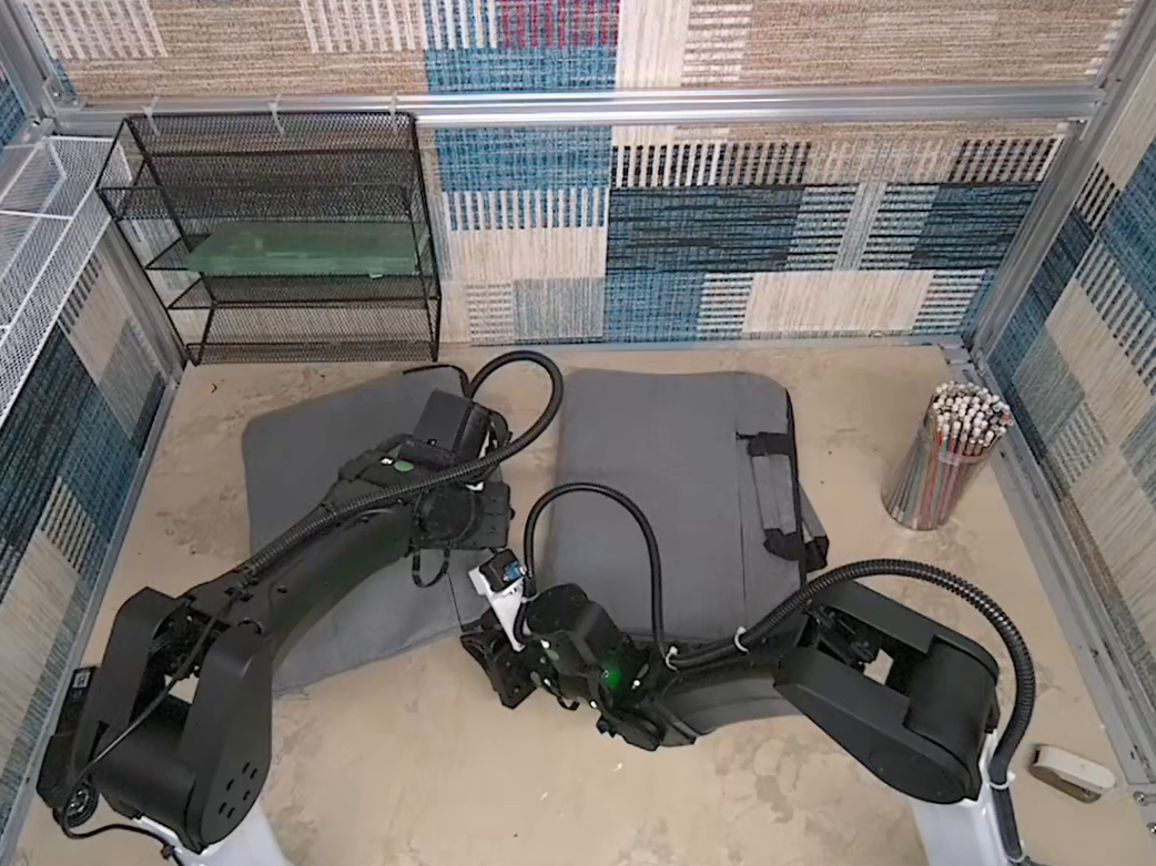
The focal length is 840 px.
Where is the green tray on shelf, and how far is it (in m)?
(311, 251), 0.951 m
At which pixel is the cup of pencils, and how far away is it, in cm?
(962, 424), 90.0 cm
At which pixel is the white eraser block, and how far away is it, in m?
(1080, 777), 0.815 m
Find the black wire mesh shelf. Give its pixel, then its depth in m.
(271, 236), 0.996 m
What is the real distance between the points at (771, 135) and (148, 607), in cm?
86.2
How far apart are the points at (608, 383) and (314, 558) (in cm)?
68.5
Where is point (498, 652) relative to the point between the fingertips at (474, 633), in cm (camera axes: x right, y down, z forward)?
3.3, -0.6, -10.0
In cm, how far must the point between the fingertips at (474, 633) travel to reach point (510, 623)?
12.2
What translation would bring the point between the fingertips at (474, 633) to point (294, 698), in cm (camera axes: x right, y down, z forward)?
-19.2, 6.6, -1.3
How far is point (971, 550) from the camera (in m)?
1.02
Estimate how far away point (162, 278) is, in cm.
115.9
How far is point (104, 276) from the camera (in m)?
1.09
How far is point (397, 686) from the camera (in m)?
0.91
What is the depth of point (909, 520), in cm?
103.4
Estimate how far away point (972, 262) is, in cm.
117.1
